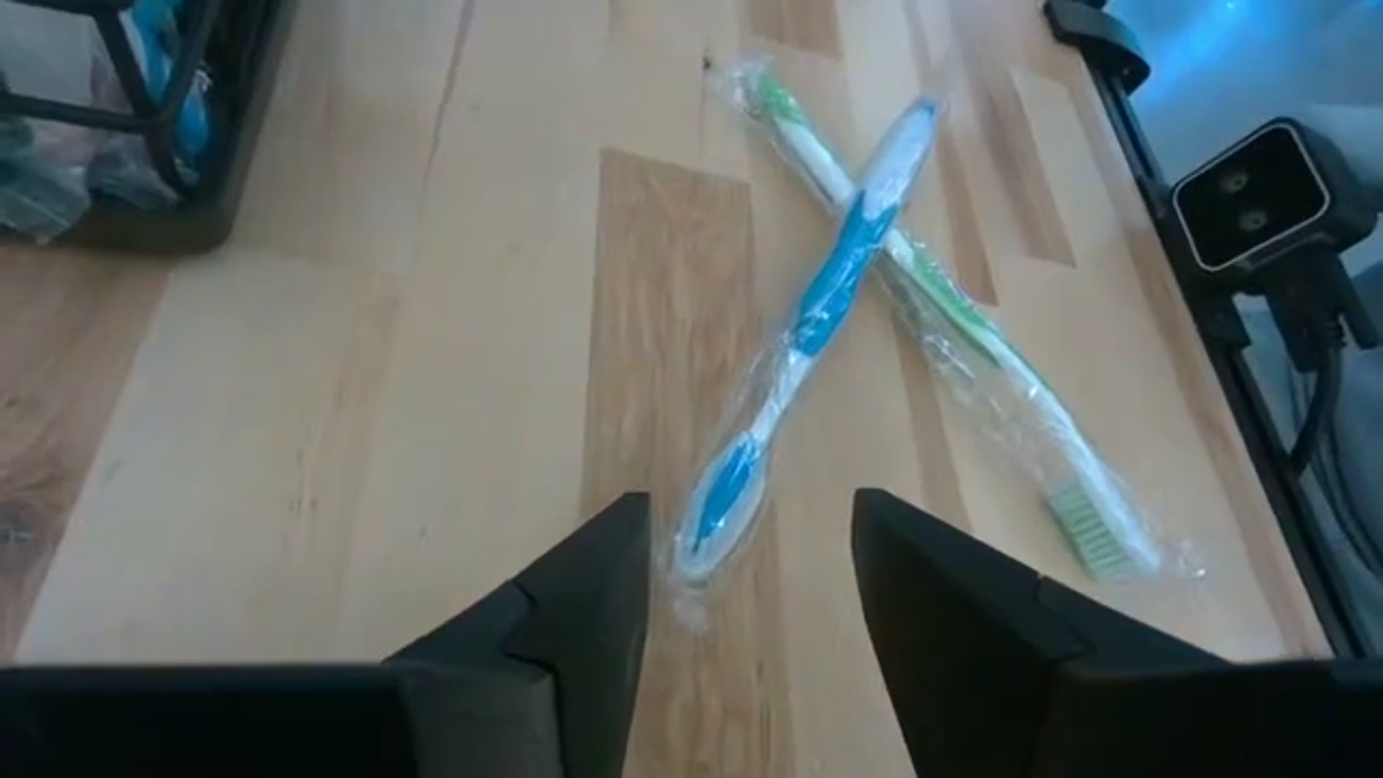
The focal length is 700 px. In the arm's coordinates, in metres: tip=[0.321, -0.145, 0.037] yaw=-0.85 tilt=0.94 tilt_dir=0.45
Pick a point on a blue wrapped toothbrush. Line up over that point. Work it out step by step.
Blue wrapped toothbrush: at (811, 323)
Going straight down, the gripper lands at: (668, 594)
Offset right in the image ≈ 0.033 m
Offset up in the image ≈ 0.071 m
Image right, in the arm's axes = (cos(yaw), sin(yaw)) = (cos(-0.85), sin(-0.85)) = (0.660, -0.751)
Image up, in the arm's axes = (-sin(yaw), cos(yaw)) = (0.751, 0.660)
Move = offset right × image right + offset up × image up = 0.033 × (0.660, -0.751) + 0.071 × (0.751, 0.660) = (0.075, 0.022) m
Target = tip + move = (0.321, -0.145) + (0.075, 0.022) = (0.396, -0.123) m
Length of the move = √(0.075² + 0.022²) = 0.078 m
Lined up before the move (within 0.02 m)? 0.078 ≥ 0.02, so no
